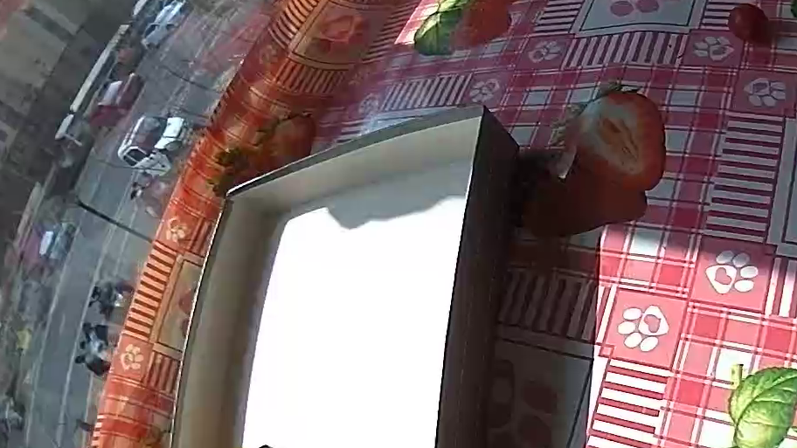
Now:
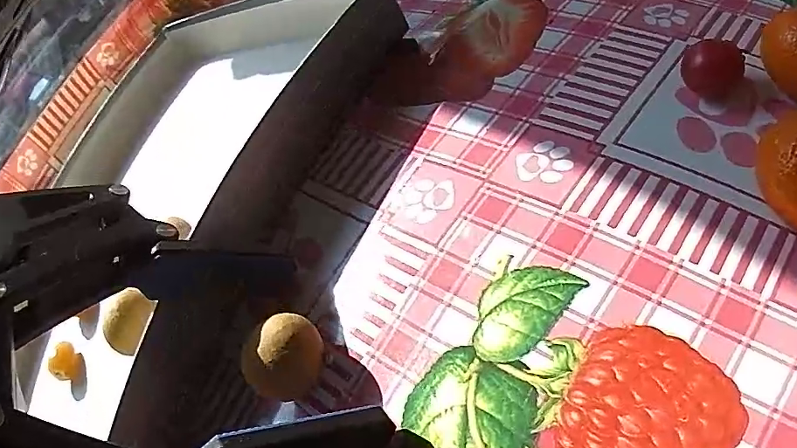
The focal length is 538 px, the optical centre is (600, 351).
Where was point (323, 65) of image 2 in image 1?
[480, 211]
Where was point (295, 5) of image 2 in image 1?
[393, 146]
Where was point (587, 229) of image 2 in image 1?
[792, 327]
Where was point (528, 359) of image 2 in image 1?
[784, 445]
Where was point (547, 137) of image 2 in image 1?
[723, 246]
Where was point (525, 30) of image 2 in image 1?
[647, 133]
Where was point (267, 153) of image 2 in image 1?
[470, 320]
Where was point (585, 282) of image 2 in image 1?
out of view
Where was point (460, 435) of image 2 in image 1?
out of view
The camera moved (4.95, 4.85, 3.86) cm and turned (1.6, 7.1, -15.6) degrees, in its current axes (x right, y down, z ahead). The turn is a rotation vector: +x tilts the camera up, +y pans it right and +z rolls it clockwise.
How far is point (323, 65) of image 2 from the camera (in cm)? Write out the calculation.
Match in image 1: (480, 211)
Lens distortion: too large to triangulate
Depth by eye: about 16.7 cm
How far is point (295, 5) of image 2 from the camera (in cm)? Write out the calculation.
Match in image 1: (393, 146)
Lens distortion: too large to triangulate
Depth by eye: about 19.8 cm
